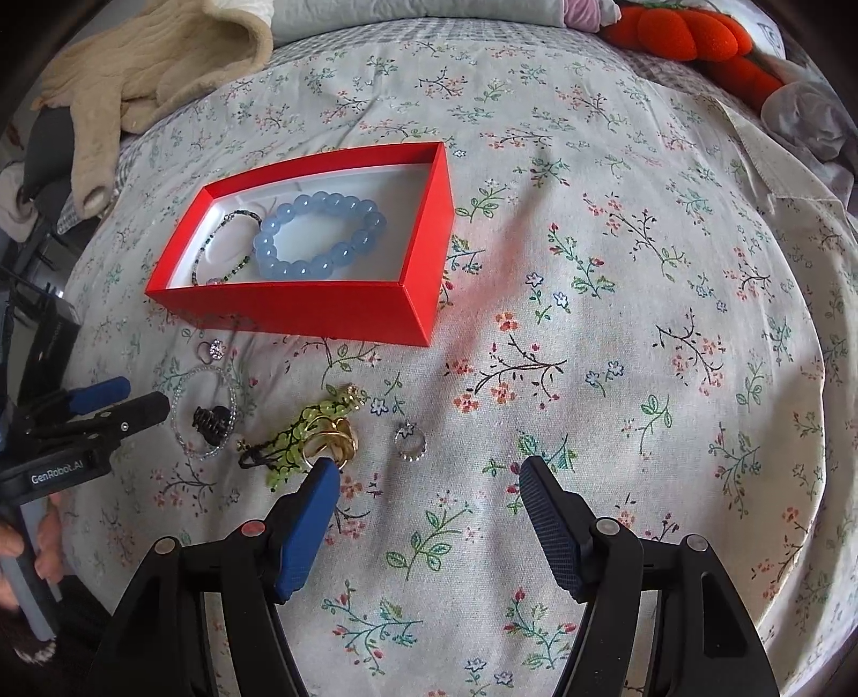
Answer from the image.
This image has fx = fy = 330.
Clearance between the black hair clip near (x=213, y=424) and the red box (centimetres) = 5
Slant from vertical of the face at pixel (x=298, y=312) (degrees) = 0
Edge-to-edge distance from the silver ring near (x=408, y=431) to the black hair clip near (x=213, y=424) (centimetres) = 11
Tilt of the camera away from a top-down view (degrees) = 22
